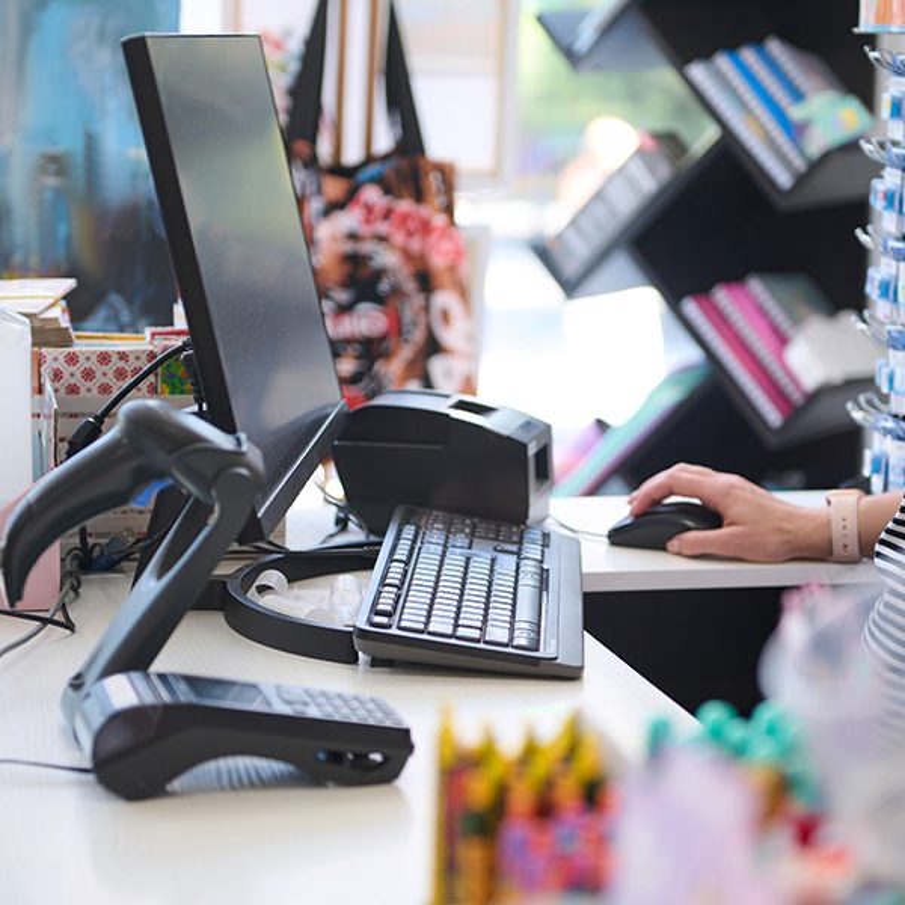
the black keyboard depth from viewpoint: 4 feet
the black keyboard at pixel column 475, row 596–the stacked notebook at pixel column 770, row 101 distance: 4 feet
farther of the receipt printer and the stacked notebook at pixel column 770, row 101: The stacked notebook
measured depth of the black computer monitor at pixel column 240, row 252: 4 feet
